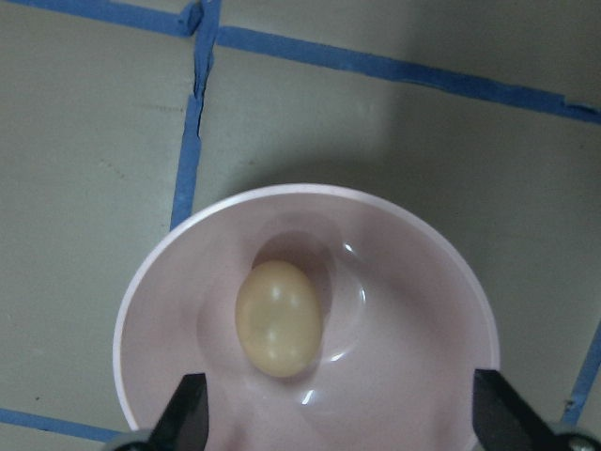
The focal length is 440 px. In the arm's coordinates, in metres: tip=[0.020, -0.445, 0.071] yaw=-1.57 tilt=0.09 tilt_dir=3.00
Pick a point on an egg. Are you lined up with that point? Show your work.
Egg: pixel (278, 307)
Where the gripper would land: (329, 310)
Gap right in the image ~ -0.024 m
Gap up in the image ~ 0.013 m
Image right, in the arm's axes = (cos(yaw), sin(yaw)) = (cos(-1.57), sin(-1.57)) = (0.001, -1.000)
Image up, in the arm's axes = (-sin(yaw), cos(yaw)) = (1.000, 0.001)
Move = gap right * image right + gap up * image up = -0.024 * (0.001, -1.000) + 0.013 * (1.000, 0.001) = (0.013, 0.024) m
Target = tip + move = (0.020, -0.445) + (0.013, 0.024) = (0.033, -0.421) m
Length of the move = sqrt(0.013**2 + 0.024**2) = 0.027 m
Lined up (within 0.02 m)? 0.027 >= 0.02, so no
